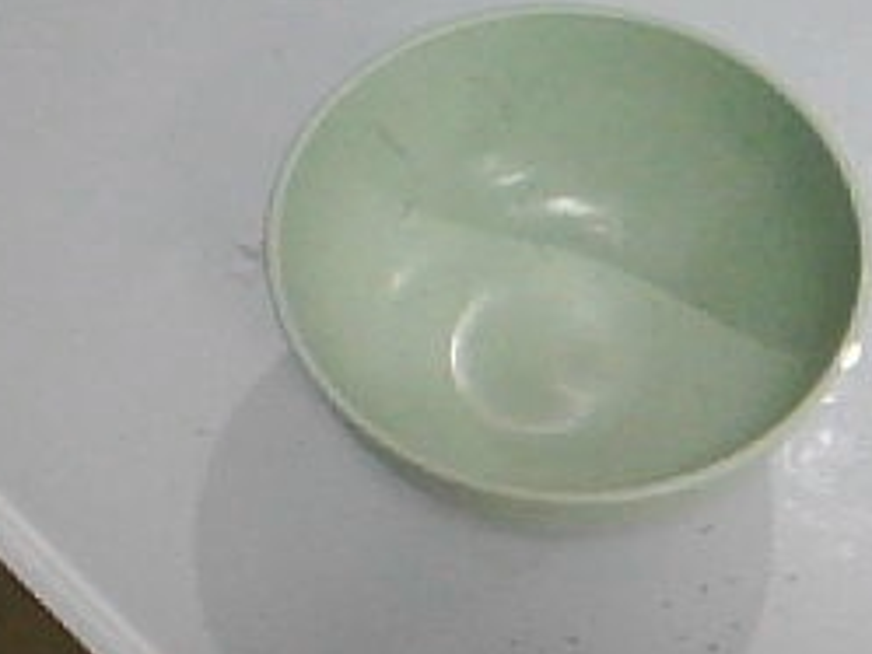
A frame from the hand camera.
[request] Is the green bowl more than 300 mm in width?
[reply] no
